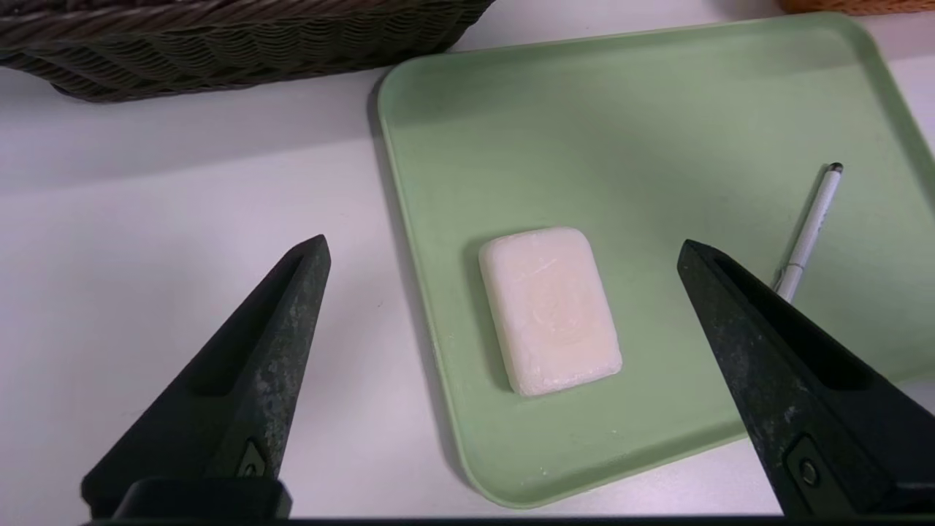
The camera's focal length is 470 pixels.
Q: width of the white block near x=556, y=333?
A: About 0.062 metres.
